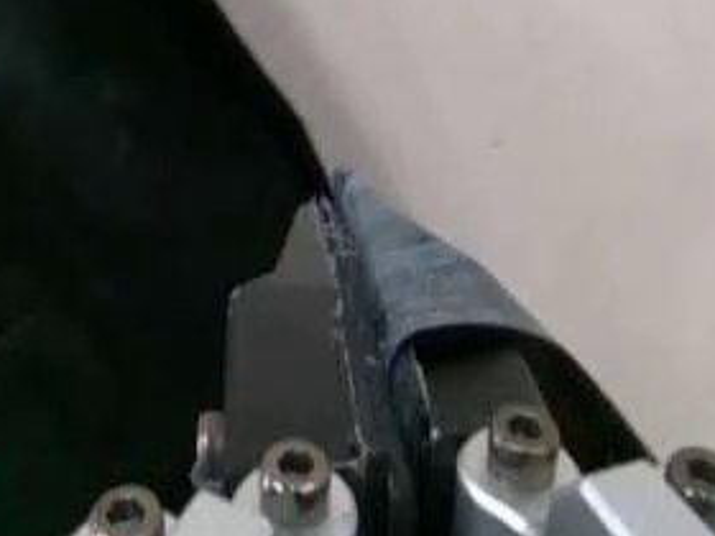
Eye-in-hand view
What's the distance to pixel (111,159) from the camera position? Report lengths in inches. 15.6 inches or so.
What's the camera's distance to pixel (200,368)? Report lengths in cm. Approximately 45.8 centimetres.
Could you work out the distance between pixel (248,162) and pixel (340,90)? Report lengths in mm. Just about 74 millimetres.
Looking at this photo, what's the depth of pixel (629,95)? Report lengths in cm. It's roughly 43.8 centimetres from the lens.
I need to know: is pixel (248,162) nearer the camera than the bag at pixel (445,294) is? no
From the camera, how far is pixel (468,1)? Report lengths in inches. Around 16.5 inches.
